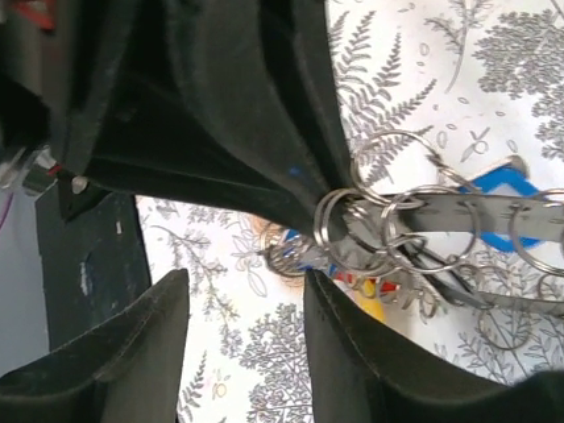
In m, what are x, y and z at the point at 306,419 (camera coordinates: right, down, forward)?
(0.013, 0.112, 0.278)

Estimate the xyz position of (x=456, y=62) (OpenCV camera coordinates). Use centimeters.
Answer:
(9.6, -8.2, 29.2)

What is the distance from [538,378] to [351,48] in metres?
0.324

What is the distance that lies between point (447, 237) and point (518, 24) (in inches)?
4.72

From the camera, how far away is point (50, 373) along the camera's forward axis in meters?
0.072

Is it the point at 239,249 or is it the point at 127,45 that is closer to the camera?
the point at 127,45

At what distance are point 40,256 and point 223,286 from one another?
229 mm

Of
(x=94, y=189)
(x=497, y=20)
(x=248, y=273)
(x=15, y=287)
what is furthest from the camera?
(x=15, y=287)

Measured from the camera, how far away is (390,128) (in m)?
0.303

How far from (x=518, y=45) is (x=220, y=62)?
24.6 cm

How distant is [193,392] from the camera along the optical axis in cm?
32.4

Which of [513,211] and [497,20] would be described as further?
[497,20]

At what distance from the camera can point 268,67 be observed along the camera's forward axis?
0.112m

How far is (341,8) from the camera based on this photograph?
13.79 inches

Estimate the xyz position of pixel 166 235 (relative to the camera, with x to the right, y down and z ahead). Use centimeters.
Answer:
(-8.6, 1.8, 38.1)

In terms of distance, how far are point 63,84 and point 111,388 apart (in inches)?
1.81

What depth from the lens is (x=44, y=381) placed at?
68 millimetres

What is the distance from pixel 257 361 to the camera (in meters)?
0.306

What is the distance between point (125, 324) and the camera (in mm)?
98

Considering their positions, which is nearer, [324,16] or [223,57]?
[223,57]

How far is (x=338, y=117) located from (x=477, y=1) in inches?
8.32

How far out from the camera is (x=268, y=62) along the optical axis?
111 mm

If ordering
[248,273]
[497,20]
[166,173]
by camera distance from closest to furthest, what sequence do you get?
[166,173] < [497,20] < [248,273]
